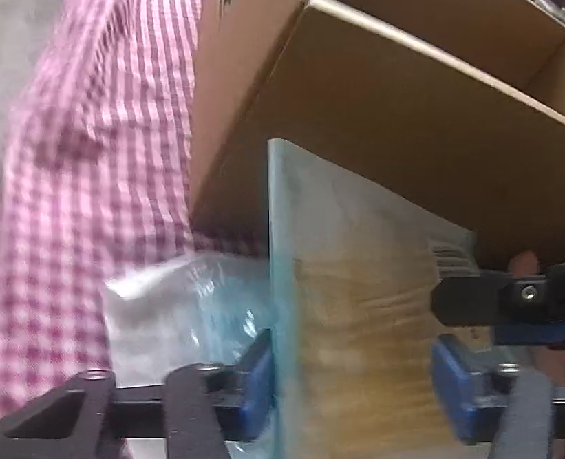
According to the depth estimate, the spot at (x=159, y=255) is 21.1 centimeters from the camera.
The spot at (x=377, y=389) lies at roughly 16.5 centimeters from the camera.
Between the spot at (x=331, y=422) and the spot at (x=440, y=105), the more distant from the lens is the spot at (x=440, y=105).
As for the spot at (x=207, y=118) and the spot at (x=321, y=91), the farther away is the spot at (x=207, y=118).
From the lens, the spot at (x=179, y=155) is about 25.4 centimeters away.
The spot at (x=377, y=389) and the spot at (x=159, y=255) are 10.4 centimeters apart.
